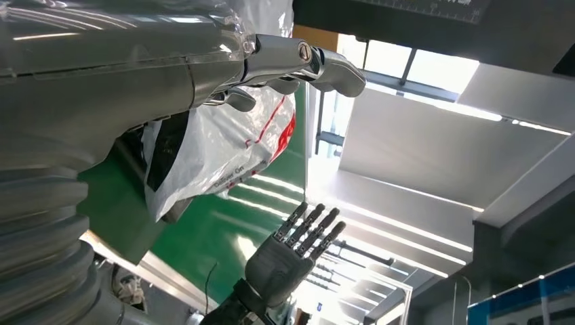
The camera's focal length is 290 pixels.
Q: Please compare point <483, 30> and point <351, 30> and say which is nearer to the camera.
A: point <483, 30>
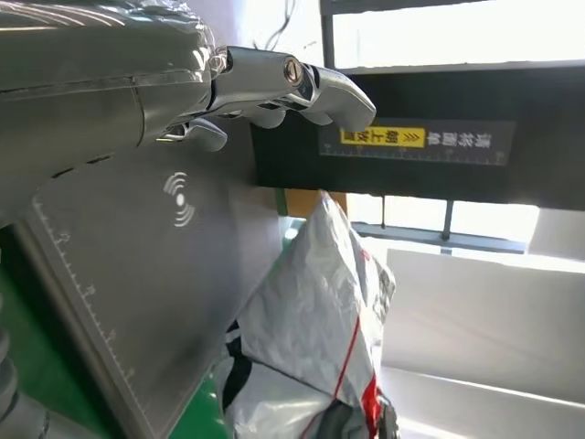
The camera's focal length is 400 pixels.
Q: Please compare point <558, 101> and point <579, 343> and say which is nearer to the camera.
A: point <558, 101>
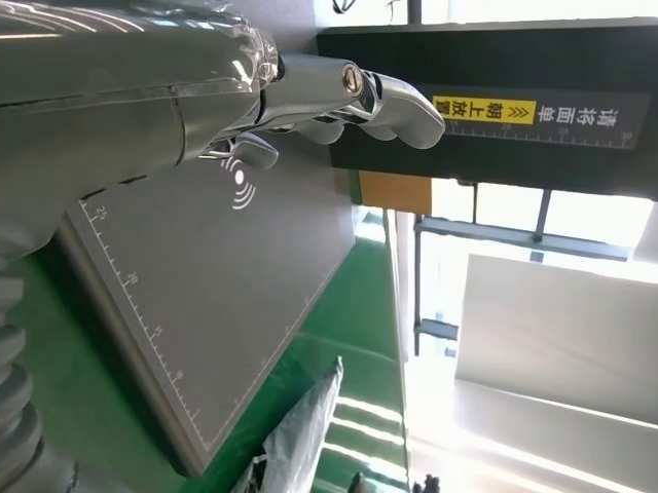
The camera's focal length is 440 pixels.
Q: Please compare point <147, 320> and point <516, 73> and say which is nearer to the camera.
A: point <147, 320>
